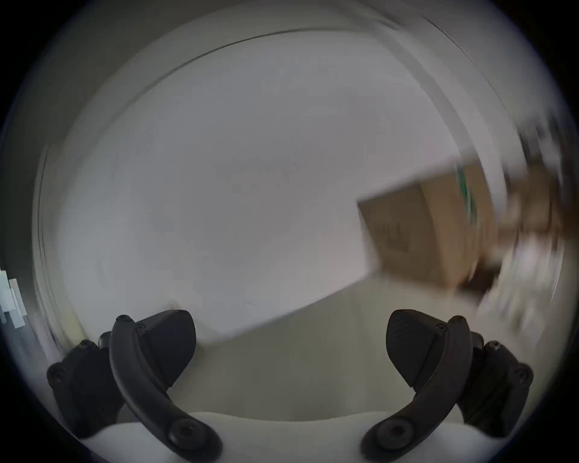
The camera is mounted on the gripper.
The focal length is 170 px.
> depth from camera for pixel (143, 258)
Depth: 43.3 inches.
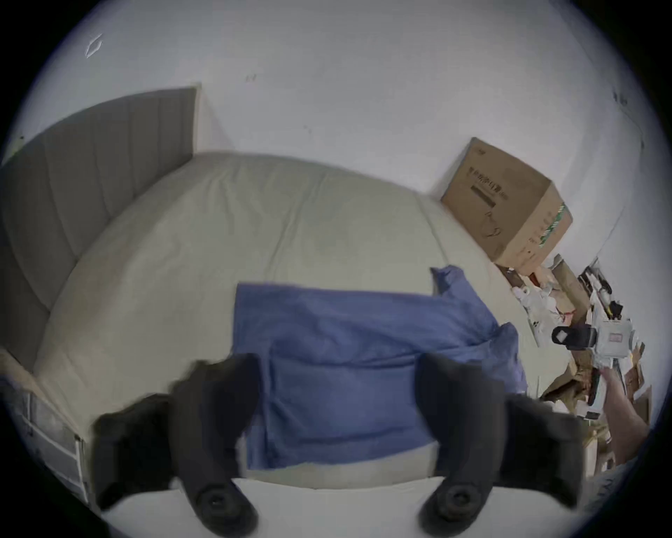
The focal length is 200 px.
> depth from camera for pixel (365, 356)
Depth: 11.7 inches.
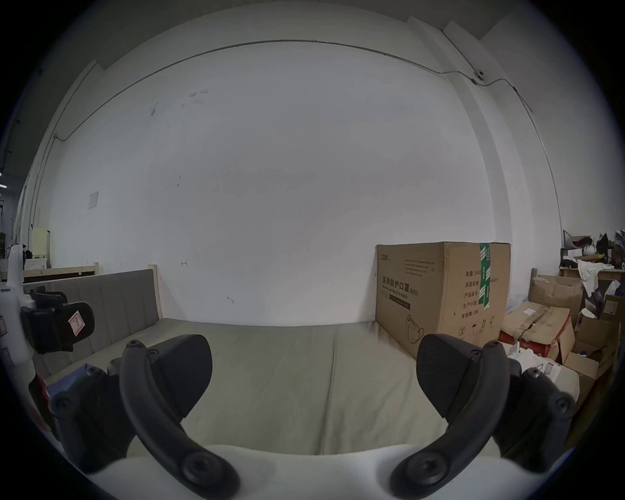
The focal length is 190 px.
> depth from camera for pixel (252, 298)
Depth: 42.1 inches.
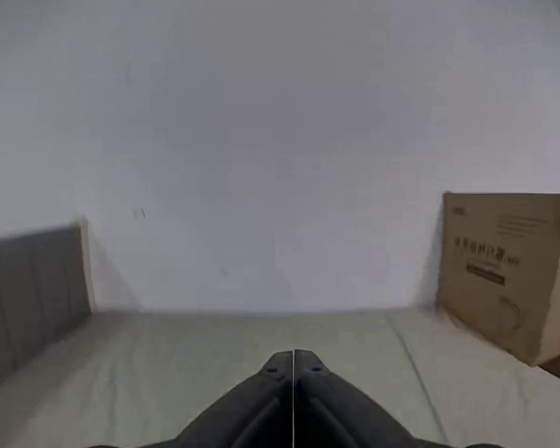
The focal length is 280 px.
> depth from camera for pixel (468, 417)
Depth: 15.8 inches.
